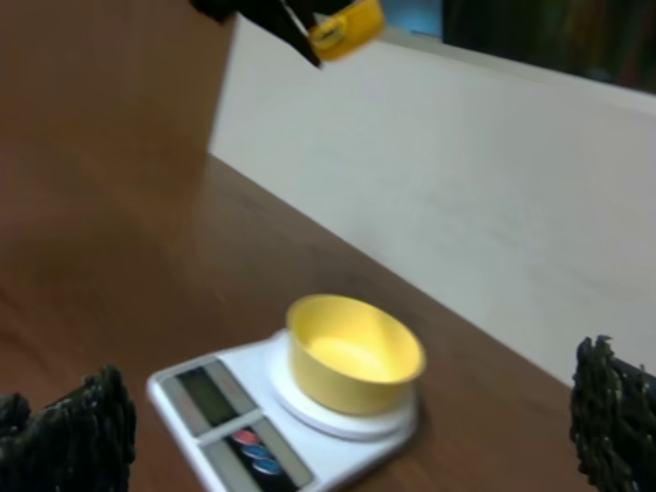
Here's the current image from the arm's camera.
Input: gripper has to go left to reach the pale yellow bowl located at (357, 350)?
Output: no
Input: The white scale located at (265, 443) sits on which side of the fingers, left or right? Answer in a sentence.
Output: The side of the gripper that the white scale is on is the left.
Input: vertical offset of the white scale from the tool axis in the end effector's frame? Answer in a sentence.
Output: The up/down move of the end effector in its own frame that lines it up with the white scale is 7.7in down.
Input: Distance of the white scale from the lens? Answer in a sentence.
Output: The white scale has a depth from the camera of 12.7in.
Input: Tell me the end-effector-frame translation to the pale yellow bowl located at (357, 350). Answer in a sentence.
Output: In the tool frame, the offset from the fingertips to the pale yellow bowl located at (357, 350) is 0.6in right, 7.7in down and 10.6in forward.
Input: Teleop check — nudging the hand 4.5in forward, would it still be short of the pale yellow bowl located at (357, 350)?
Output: yes
